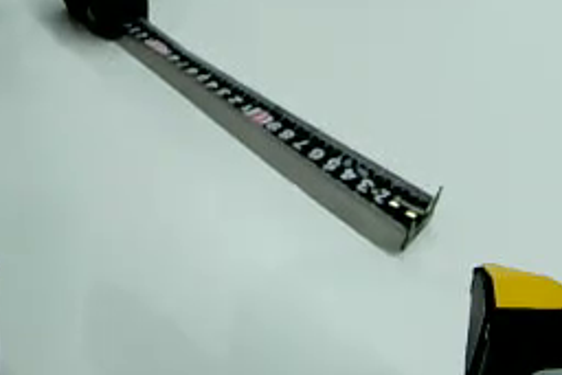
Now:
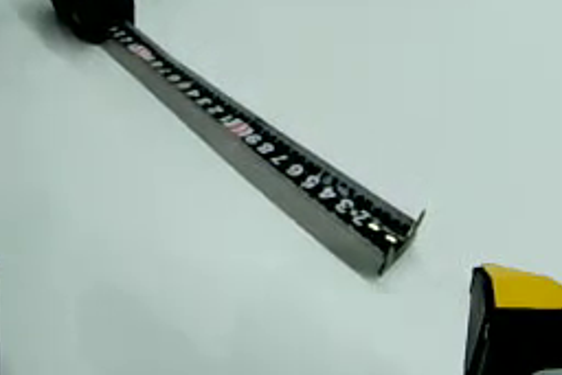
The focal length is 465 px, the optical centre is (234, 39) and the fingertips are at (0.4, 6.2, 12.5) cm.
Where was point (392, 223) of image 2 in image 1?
[412, 200]
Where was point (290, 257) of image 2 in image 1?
[303, 246]
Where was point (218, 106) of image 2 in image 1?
[237, 96]
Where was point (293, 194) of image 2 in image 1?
[315, 176]
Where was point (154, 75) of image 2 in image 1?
[172, 68]
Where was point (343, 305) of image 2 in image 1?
[346, 301]
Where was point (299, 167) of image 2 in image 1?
[320, 151]
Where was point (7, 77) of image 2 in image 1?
[18, 73]
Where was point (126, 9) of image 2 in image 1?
[140, 6]
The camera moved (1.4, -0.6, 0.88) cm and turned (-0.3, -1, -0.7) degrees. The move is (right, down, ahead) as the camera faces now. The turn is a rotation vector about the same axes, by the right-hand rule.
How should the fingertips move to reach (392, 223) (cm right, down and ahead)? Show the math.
Match in image 1: (412, 200)
Lens distortion: large, but it mostly cancels out here
With the camera's turn undone = (412, 200) rotated by (0.3, 1, 0.7) degrees = (419, 201)
Disparity in x = 419 - 392 = 27 px
Pixels from centre = 419 - 234 = 185 px
Depth = (focal length * move right - pixels from centre * move ahead) / disparity = (465 * 1.4 - 185 * 0.88) / 27 = (651 - 162.8) / 27 = 488.2 / 27 = 18.1 cm
Right of the camera: about 6.8 cm
Down from the camera: about 7.9 cm
From the fingertips = (right, down, depth) - fingertips = (6.8, 7.9, 18.1) - (0.4, 6.2, 12.5) = (6.4, 1.7, 5.6) cm
Between the fingers? no
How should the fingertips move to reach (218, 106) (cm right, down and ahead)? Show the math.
Match in image 1: (237, 96)
Lens distortion: small
With the camera's turn undone = (237, 96) rotated by (0.3, 1, 0.7) degrees = (244, 94)
Disparity in x = 244 - 218 = 26 px
Pixels from centre = 244 - 234 = 10 px
Depth = (focal length * move right - pixels from centre * move ahead) / disparity = (465 * 1.4 - 10 * 0.88) / 26 = (651 - 8.8) / 26 = 642.2 / 26 = 24.7 cm
Right of the camera = (x - centre x) * depth / focal length = (218 - 234) * 24.7 / 465 = -0.8 cm
Down from the camera = (y - centre y) * depth / focal length = (106 - 39) * 24.7 / 465 = 3.6 cm
From the fingertips = (right, down, depth) - fingertips = (-0.8, 3.6, 24.7) - (0.4, 6.2, 12.5) = (-1.2, -2.6, 12.2) cm
Between the fingers? no
